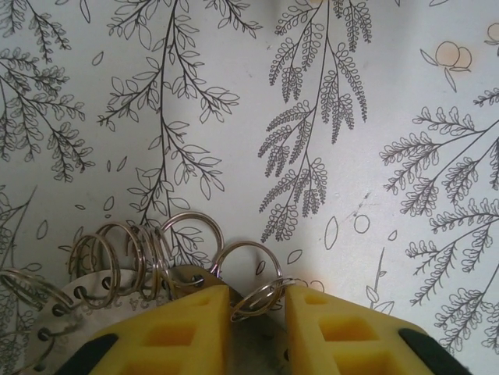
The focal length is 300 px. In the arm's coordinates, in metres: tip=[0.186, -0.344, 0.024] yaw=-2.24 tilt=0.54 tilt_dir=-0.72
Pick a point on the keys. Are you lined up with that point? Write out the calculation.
Keys: pixel (136, 262)
Going straight down, the gripper lands at: (256, 292)
Gap right in the image ≈ -0.040 m
Gap up in the image ≈ 0.010 m
Image right, in the arm's axes = (cos(yaw), sin(yaw)) = (cos(-2.24), sin(-2.24)) = (-0.620, -0.784)
Image up, in the arm's axes = (-sin(yaw), cos(yaw)) = (0.784, -0.620)
Move = gap right × image right + gap up × image up = -0.040 × (-0.620, -0.784) + 0.010 × (0.784, -0.620) = (0.033, 0.025) m
Target = tip + move = (0.186, -0.344) + (0.033, 0.025) = (0.219, -0.319) m
Length of the move = √(0.033² + 0.025²) = 0.041 m
Lined up (within 0.02 m)? 0.041 ≥ 0.02, so no
